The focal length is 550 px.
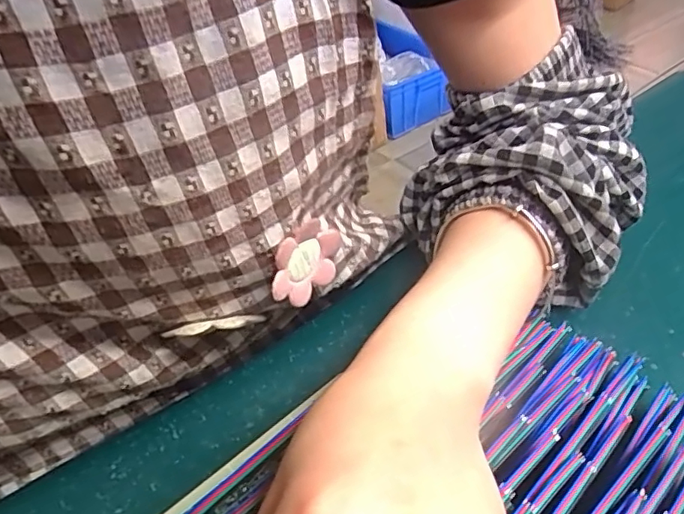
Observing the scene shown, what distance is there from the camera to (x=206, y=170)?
0.634ft

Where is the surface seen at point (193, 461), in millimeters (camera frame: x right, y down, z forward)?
(-63, 93, 253)

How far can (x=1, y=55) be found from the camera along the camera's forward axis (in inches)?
6.72

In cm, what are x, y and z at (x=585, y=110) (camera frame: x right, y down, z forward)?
(12.5, -7.3, 27.5)

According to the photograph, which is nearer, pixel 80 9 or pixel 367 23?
pixel 80 9

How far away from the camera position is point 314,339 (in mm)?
294

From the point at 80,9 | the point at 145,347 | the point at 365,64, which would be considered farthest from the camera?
the point at 145,347

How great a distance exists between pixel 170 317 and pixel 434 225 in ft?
0.472

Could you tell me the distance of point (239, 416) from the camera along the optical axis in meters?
0.267

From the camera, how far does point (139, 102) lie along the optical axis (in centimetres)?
18.0

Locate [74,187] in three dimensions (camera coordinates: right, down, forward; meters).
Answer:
(-0.073, -0.017, 0.184)

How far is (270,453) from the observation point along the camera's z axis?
0.235m

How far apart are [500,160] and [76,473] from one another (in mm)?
234

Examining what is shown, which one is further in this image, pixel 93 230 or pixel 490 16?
pixel 490 16

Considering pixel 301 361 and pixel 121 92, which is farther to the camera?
pixel 301 361

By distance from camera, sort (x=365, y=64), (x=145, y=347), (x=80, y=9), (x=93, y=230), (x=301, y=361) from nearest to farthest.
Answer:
(x=80, y=9) → (x=93, y=230) → (x=365, y=64) → (x=145, y=347) → (x=301, y=361)

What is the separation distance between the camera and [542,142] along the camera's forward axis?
25.1 centimetres

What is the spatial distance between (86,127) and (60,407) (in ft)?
0.391

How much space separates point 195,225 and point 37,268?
5.0 cm

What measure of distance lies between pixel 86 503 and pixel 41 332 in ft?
0.247

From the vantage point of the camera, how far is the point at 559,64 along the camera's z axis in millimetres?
282

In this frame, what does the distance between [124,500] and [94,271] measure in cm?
10.5

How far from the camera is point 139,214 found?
0.631 ft
